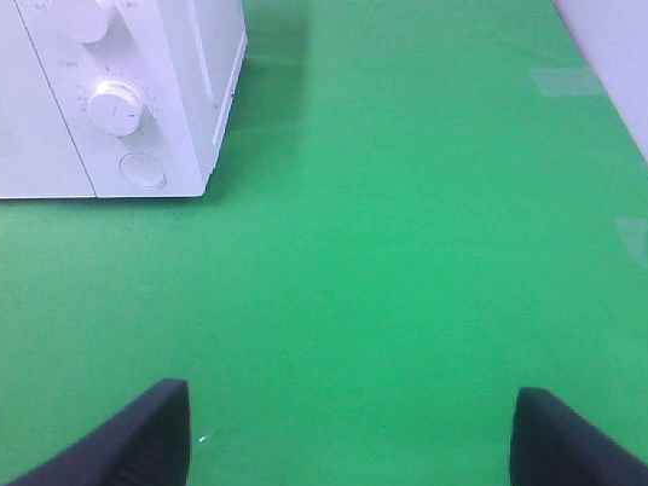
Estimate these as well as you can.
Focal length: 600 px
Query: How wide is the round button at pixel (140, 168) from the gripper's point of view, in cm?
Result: 3.5 centimetres
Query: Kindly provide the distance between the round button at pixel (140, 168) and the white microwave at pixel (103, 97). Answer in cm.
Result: About 7.4 centimetres.
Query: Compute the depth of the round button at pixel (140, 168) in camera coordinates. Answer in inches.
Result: It's 19.4 inches away.
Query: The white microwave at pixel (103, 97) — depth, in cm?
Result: The white microwave at pixel (103, 97) sits about 43.1 centimetres away.
